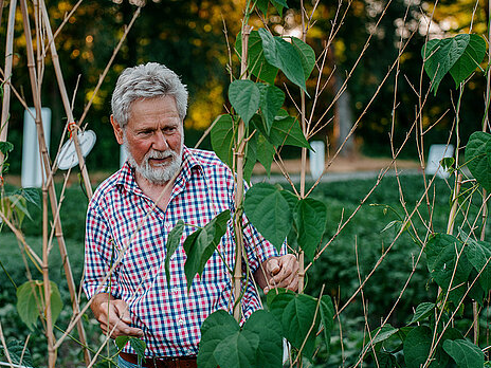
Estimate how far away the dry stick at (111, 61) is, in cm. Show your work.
Edge pixels: (140, 6), (78, 126)
Physical size: about 27.7 cm
Size in the image = sqrt((140 - 78)^2 + (126 - 6)^2) = 135 px
Focal length: about 660 px
Depth = focal length * physical size / size in the image = 660 * 27.7 / 135 = 135.4 cm
